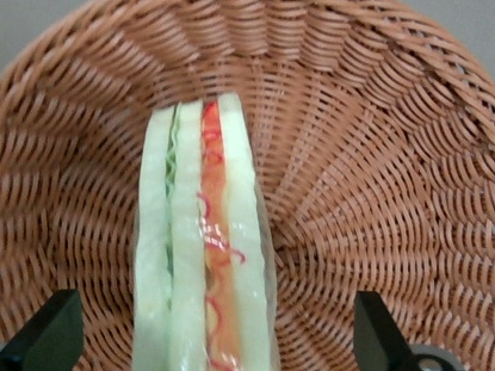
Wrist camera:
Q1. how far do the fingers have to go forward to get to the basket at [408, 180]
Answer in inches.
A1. 3.7 inches.

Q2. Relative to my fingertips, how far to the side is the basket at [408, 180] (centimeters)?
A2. 9.6 centimeters right or so.

